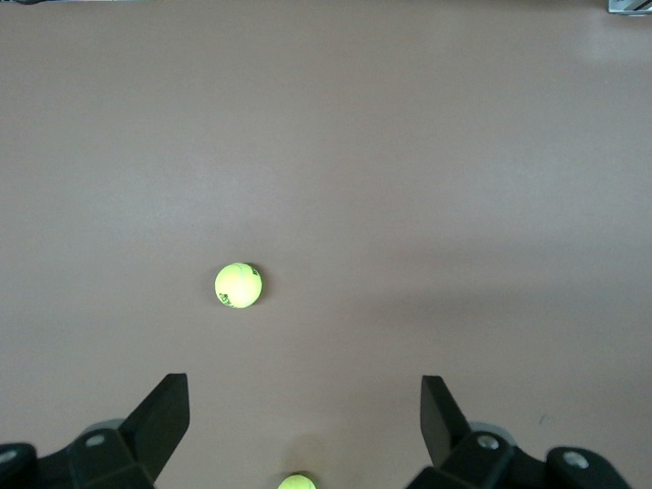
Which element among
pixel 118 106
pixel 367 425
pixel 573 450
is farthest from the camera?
pixel 367 425

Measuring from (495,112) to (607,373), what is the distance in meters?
0.47

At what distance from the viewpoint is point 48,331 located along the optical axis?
630 mm

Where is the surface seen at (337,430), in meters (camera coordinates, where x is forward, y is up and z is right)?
(0.654, -0.302, 0.014)

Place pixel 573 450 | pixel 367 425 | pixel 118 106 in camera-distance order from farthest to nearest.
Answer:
pixel 367 425
pixel 118 106
pixel 573 450

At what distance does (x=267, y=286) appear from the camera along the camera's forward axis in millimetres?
631

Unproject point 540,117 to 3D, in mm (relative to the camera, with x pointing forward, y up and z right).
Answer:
(615, 206, 332)

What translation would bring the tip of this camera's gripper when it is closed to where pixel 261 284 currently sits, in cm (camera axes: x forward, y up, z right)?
(44.0, 0.8, -9.3)

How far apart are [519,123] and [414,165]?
0.582ft

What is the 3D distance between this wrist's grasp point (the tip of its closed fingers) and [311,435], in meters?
0.55

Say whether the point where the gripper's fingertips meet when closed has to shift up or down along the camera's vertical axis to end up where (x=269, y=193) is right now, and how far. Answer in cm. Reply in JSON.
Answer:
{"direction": "up", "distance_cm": 15.0}

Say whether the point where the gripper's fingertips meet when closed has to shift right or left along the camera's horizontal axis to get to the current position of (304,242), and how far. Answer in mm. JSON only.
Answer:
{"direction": "left", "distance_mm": 29}

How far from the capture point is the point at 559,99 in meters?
0.61

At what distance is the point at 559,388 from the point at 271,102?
66.2cm

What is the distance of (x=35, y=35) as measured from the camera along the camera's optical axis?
1.945 feet

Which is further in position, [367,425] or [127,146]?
[367,425]

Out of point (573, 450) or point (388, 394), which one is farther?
point (388, 394)

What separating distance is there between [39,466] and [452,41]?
2.230ft

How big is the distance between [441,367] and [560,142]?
0.41m

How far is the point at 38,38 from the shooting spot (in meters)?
0.59

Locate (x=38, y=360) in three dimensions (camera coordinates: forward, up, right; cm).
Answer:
(63.3, -18.0, -47.1)

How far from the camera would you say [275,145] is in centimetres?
61.2

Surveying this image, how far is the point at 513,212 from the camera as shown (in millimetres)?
628

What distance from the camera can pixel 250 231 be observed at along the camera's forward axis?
2.044 ft

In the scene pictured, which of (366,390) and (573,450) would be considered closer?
(573,450)

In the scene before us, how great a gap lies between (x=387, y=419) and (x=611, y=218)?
1.607 feet

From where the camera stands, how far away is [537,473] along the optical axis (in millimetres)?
100
